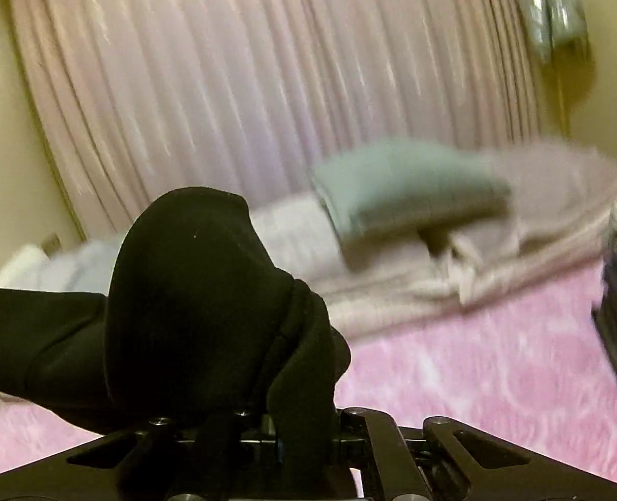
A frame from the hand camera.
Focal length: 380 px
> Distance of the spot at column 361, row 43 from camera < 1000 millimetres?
No.
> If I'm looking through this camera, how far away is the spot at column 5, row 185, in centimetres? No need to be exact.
The spot at column 5, row 185 sits about 138 centimetres away.
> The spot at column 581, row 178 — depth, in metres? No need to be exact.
Depth: 0.80 metres.
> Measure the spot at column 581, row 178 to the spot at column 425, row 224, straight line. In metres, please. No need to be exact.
That's roughly 0.48 metres.
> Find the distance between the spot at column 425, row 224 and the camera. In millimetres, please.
Close to 807 millimetres.
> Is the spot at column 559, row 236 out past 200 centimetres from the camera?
No.
